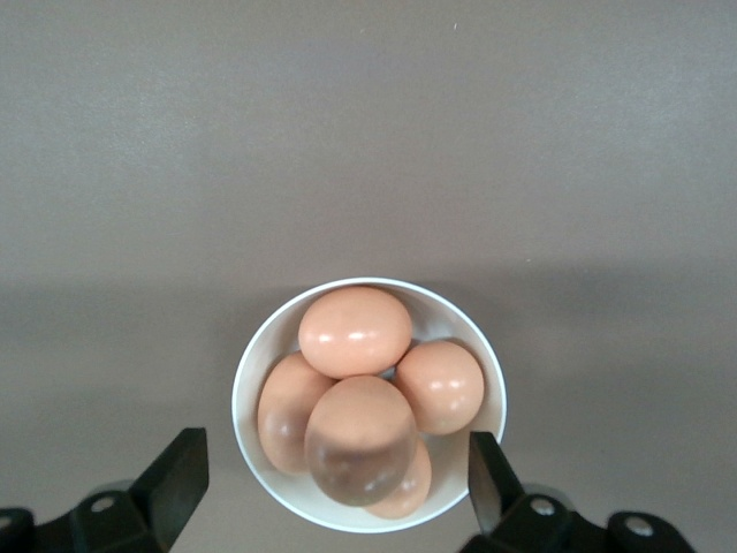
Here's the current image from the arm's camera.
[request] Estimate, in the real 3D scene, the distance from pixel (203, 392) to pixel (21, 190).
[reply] 0.137 meters.
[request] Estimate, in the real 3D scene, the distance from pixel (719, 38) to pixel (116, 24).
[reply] 0.286 meters.
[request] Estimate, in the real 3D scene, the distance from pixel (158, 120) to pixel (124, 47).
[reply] 0.036 meters.
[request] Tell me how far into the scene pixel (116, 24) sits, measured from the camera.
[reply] 0.209 meters.
